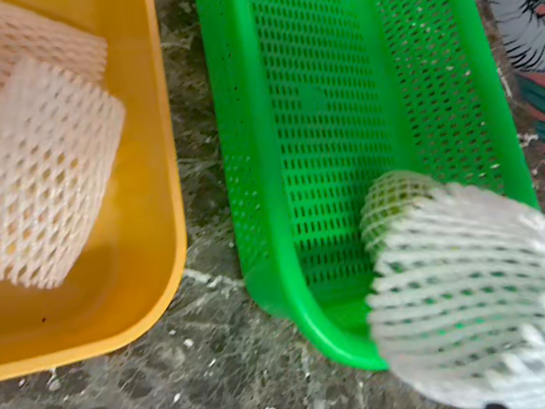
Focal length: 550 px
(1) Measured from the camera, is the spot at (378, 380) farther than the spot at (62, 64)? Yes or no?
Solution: Yes.
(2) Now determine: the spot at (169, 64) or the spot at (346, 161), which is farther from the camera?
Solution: The spot at (346, 161).
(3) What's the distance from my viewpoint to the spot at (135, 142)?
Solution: Around 32.8 cm.
